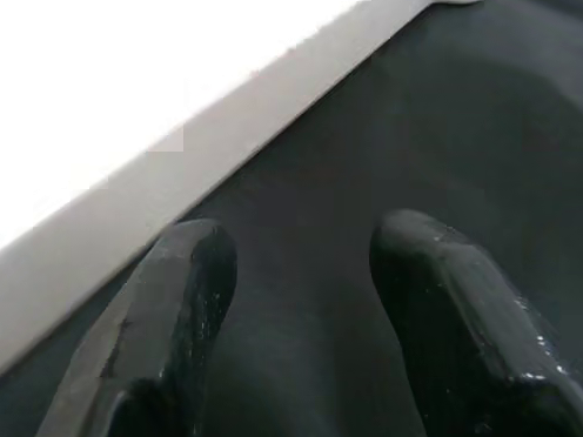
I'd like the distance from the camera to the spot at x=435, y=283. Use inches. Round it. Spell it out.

Three inches

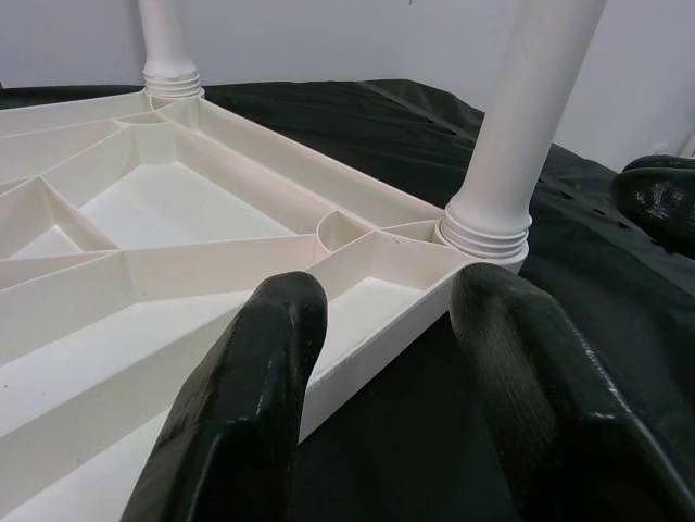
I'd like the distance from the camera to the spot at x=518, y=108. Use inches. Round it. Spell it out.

Eight inches

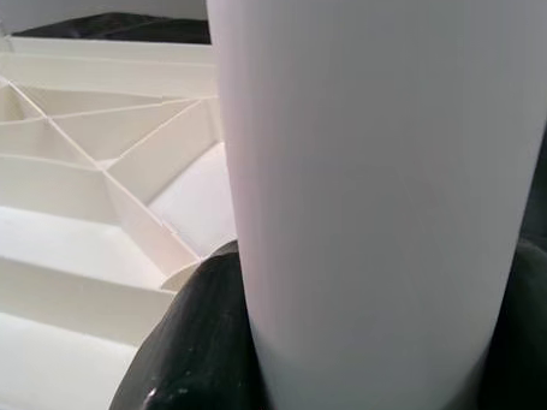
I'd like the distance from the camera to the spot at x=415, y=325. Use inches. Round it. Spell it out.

Two inches

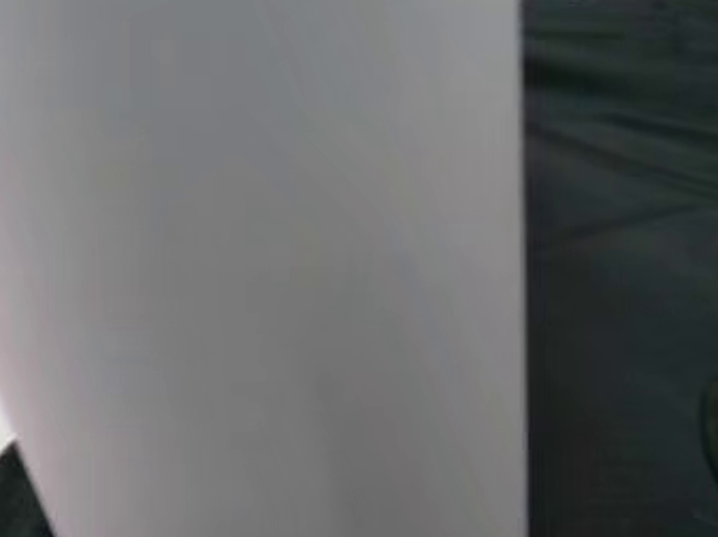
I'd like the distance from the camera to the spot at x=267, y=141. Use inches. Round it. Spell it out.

Two inches

